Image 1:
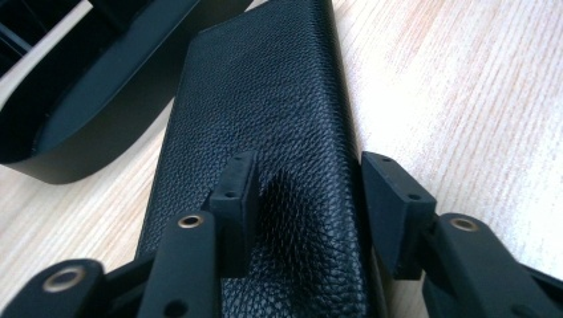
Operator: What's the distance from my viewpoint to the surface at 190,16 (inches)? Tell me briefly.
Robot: Roughly 7.4in.
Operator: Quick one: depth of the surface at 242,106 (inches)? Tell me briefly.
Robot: Roughly 5.3in from the viewpoint.
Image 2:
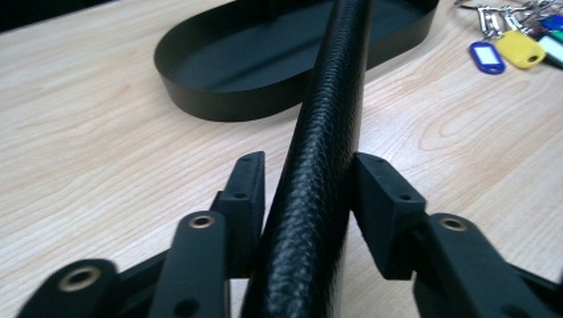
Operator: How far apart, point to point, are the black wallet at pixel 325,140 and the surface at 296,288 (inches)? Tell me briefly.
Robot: Around 1.9in, point to point.
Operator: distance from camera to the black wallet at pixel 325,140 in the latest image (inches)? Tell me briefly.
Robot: Estimated at 3.7in.
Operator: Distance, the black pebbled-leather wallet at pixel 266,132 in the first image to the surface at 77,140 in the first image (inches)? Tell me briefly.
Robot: Somewhere around 5.1in.
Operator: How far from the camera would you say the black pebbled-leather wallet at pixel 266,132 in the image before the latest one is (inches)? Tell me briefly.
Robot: It's roughly 4.5in from the lens.
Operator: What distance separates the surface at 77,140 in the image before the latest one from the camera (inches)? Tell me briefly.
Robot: Approximately 6.7in.
